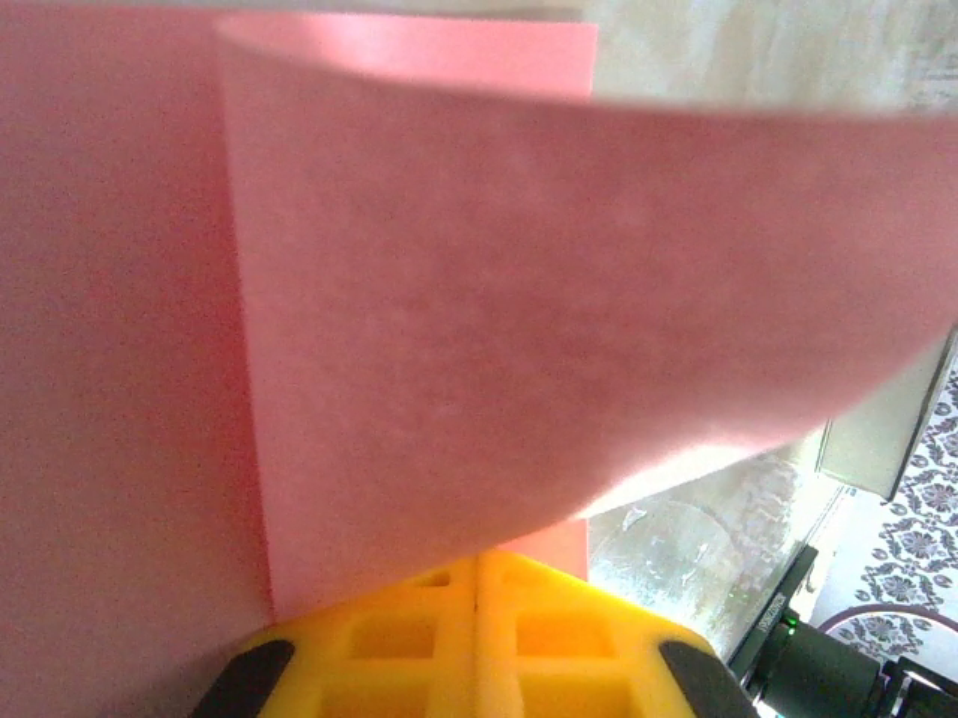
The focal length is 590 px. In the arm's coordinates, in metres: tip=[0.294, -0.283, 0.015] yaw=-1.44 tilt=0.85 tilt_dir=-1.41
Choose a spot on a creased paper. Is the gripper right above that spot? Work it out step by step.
Creased paper: pixel (524, 329)
Spot straight below the gripper: (466, 573)
Offset right in the picture ~ -0.003 m
Offset up in the picture ~ 0.046 m
Picture right, in the arm's axes = (cos(yaw), sin(yaw)) = (cos(-1.44), sin(-1.44)) = (0.130, -0.991)
Picture up, in the arm's axes = (-sin(yaw), cos(yaw)) = (0.991, 0.130)
Move = offset right * picture right + offset up * picture up = -0.003 * (0.130, -0.991) + 0.046 * (0.991, 0.130) = (0.045, 0.009) m
Target = tip + move = (0.294, -0.283) + (0.045, 0.009) = (0.339, -0.274) m
Length of the move = sqrt(0.045**2 + 0.009**2) = 0.046 m
Lined up (within 0.02 m)? 0.046 >= 0.02, so no
